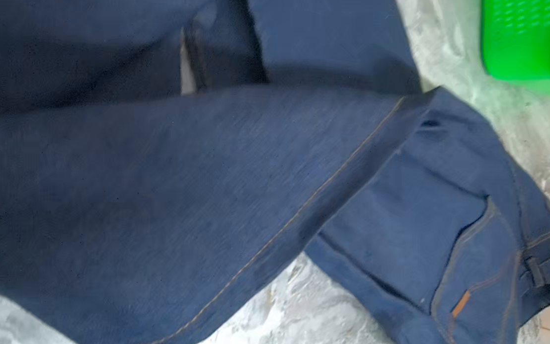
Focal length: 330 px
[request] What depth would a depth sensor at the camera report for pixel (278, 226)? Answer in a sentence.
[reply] That's 0.179 metres.
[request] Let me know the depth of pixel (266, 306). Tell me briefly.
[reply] Close to 0.235 metres.
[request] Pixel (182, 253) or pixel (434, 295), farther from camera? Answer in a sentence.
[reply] The more distant is pixel (434, 295).
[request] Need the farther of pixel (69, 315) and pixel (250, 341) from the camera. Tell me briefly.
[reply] Looks like pixel (250, 341).
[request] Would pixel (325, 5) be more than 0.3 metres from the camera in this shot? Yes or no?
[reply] No.
